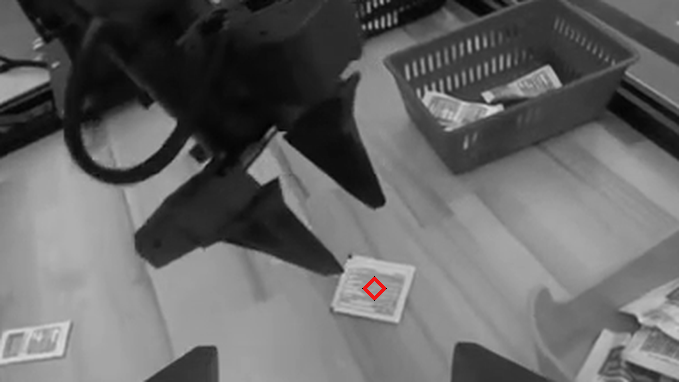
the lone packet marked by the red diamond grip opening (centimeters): 5.0
